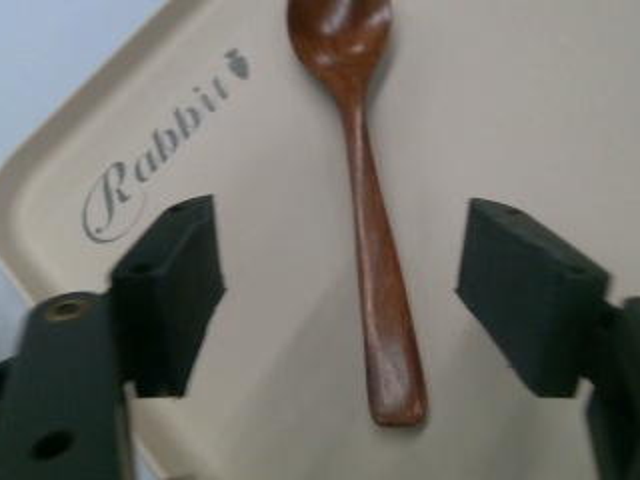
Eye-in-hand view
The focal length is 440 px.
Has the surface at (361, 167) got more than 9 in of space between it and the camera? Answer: nope
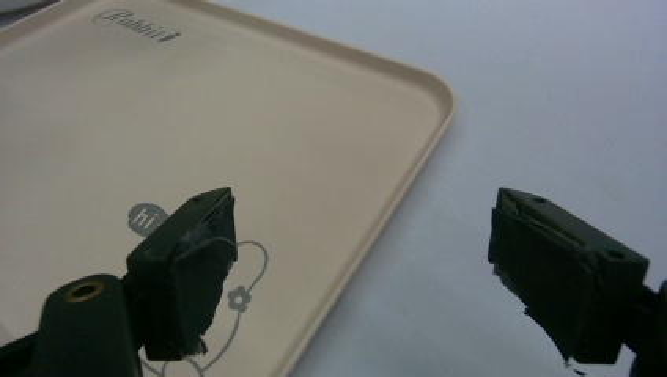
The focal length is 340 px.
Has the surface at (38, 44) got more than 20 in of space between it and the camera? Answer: nope
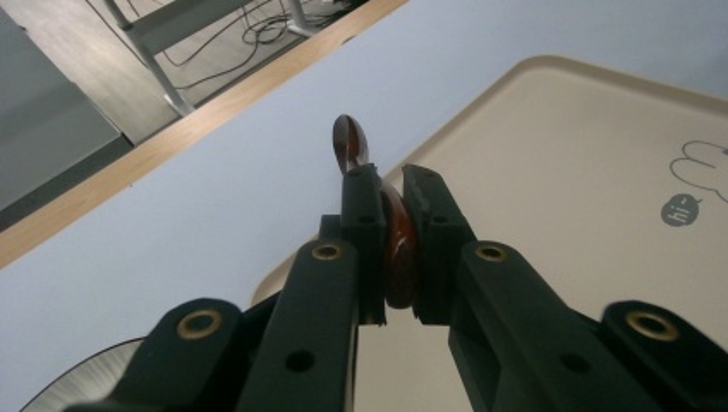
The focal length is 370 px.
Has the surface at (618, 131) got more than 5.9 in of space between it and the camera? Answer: yep
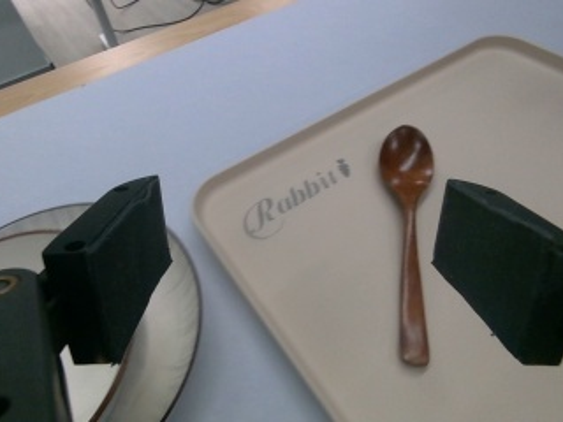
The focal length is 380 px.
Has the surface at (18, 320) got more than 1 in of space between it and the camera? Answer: yep
